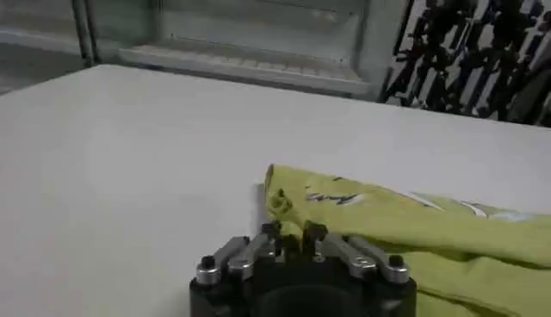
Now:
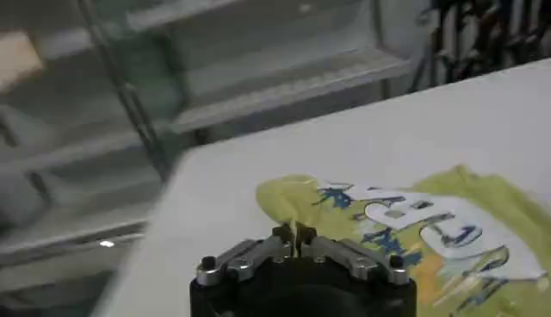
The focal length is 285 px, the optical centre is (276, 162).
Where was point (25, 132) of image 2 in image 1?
out of view
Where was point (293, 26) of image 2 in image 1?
[283, 12]
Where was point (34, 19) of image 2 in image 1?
out of view
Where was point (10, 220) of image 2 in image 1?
out of view
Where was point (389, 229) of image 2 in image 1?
moved
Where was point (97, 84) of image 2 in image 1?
out of view
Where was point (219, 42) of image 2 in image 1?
out of view
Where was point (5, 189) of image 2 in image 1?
out of view
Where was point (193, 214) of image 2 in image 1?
[53, 105]
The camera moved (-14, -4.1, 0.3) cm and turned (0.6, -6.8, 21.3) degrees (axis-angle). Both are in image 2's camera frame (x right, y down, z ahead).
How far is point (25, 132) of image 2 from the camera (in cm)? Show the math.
Match in image 1: out of view, so can't triangulate
Depth: about 135.7 cm
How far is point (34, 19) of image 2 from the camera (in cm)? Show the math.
Match in image 1: out of view, so can't triangulate
Depth: about 111.6 cm
